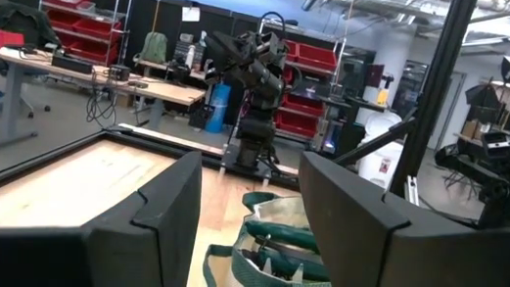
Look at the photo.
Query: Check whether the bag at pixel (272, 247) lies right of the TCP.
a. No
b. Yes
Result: b
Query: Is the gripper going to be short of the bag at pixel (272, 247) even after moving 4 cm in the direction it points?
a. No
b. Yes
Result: b
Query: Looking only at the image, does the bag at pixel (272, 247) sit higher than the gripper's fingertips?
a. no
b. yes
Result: a
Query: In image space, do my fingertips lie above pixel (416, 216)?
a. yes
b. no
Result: a
